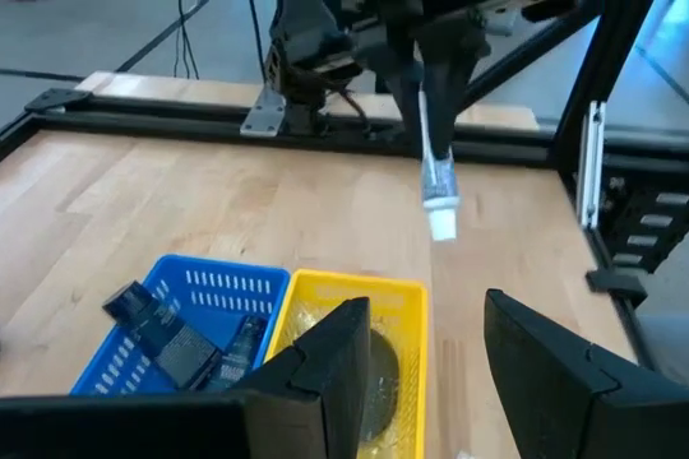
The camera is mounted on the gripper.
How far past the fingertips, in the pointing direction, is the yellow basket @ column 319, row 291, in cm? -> About 21.5 cm
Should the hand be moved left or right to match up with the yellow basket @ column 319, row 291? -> Left
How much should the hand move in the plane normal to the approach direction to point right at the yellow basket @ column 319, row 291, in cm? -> 6.7 cm left / 11.0 cm down
